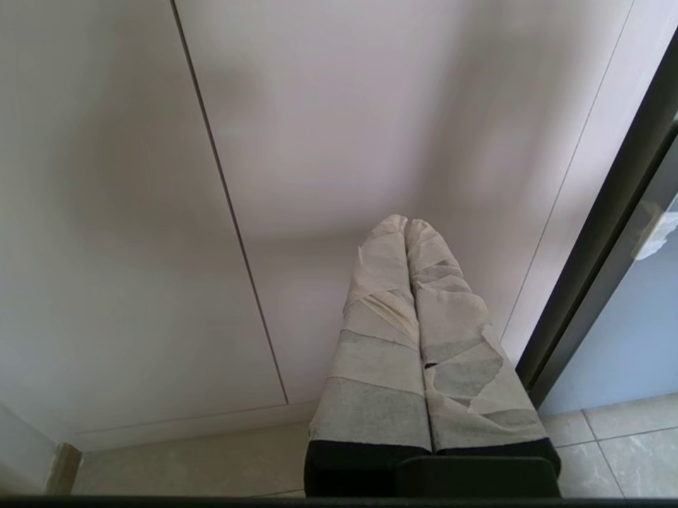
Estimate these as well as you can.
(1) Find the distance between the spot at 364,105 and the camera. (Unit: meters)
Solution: 0.518m
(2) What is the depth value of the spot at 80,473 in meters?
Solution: 1.051m
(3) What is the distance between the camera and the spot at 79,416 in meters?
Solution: 0.954m
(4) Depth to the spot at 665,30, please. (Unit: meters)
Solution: 0.500m
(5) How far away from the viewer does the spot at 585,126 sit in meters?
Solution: 0.580m
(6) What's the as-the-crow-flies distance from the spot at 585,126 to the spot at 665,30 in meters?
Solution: 0.127m
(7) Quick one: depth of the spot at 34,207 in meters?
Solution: 0.562m
